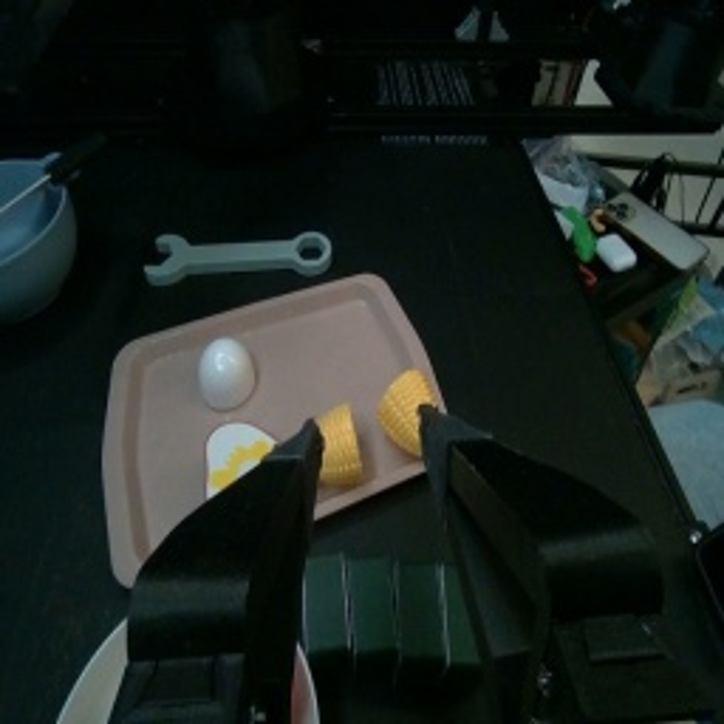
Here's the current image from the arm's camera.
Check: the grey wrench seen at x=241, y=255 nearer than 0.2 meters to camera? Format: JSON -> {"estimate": false}
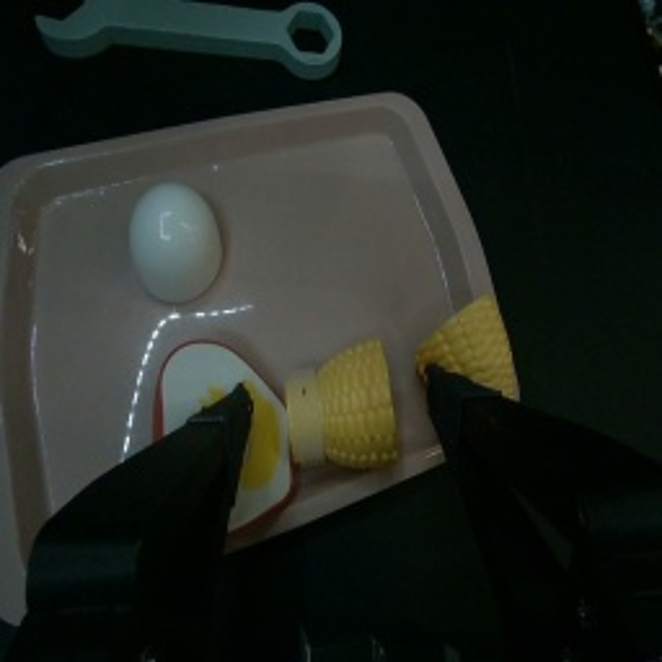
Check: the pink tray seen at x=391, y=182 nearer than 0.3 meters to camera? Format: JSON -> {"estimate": true}
